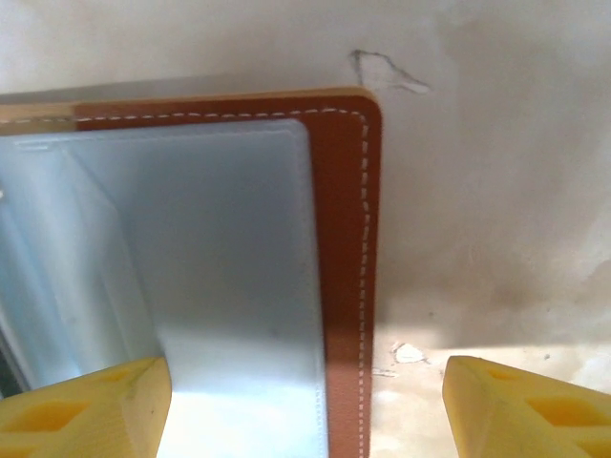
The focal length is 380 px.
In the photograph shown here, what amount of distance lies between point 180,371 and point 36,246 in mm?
46

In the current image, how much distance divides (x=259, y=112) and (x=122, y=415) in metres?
0.064

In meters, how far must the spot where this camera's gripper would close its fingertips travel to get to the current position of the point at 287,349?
0.008

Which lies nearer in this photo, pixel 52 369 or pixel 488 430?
pixel 488 430

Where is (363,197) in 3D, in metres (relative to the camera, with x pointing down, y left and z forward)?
(-0.007, -0.012, 0.077)

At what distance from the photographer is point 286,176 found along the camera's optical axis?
2.94 inches

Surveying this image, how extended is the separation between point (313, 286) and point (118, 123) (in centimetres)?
5.2

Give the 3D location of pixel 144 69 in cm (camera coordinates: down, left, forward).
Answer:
(-3.2, 3.1, 7.3)

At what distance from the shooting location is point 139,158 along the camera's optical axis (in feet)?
0.244

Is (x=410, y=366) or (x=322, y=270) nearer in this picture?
(x=322, y=270)

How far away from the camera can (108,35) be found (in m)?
0.070

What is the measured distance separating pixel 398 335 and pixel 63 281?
84 mm

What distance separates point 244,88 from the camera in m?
0.074

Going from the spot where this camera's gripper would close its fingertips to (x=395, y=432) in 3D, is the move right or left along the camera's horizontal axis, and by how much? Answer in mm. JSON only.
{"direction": "right", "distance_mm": 27}

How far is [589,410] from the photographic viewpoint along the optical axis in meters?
0.066

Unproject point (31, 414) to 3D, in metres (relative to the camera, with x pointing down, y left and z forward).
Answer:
(0.033, 0.050, 0.068)

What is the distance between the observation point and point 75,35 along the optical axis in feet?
0.230

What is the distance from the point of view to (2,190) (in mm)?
78

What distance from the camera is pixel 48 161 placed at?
0.075m

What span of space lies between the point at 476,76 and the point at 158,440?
0.106 meters

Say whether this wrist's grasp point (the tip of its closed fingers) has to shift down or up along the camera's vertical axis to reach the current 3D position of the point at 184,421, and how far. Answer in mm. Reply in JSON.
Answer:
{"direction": "down", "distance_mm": 19}

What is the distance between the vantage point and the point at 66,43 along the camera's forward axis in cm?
7.1

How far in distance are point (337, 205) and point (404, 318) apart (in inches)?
1.56

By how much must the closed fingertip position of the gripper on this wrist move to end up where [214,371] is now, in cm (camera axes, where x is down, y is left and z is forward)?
(0.1, 2.4, 0.4)
